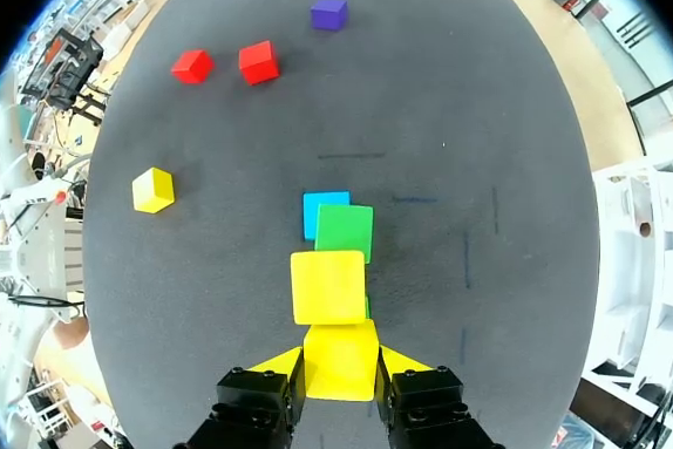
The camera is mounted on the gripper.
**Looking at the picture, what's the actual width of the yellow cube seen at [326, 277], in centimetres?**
2.9 centimetres

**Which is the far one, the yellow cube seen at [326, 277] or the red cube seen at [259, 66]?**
the red cube

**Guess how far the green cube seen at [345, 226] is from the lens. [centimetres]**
12.8 centimetres

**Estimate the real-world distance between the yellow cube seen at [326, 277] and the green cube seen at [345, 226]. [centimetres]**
3.9 centimetres

